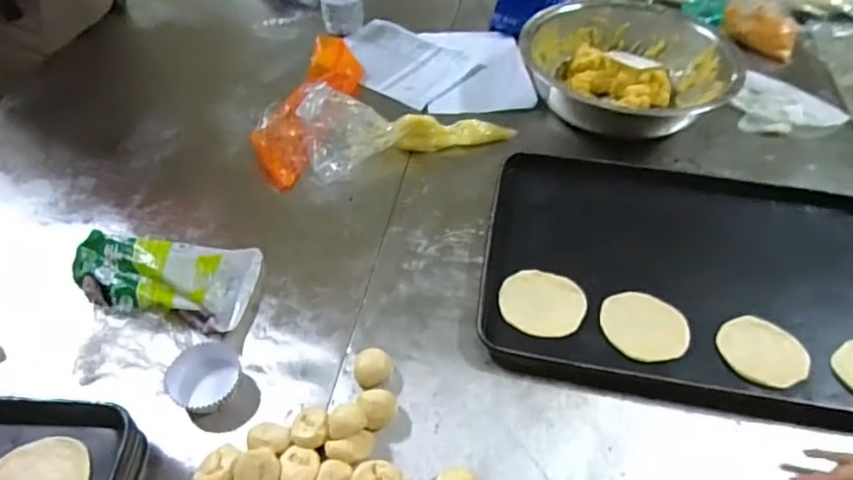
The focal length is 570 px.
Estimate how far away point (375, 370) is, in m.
0.697
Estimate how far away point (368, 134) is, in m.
0.943
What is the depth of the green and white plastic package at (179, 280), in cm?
78.4
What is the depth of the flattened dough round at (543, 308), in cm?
78.3
